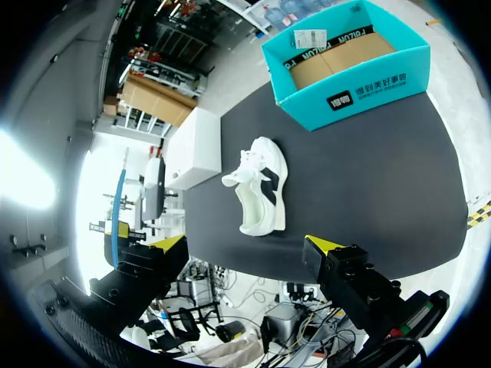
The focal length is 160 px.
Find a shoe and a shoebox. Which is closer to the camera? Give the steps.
Shoe: at (259, 176), depth: about 41.6 cm
Shoebox: at (348, 60), depth: about 31.7 cm
Depths: 31.7 < 41.6
Closer: shoebox
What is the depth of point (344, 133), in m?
0.343
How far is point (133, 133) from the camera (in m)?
4.207
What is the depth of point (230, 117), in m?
0.710
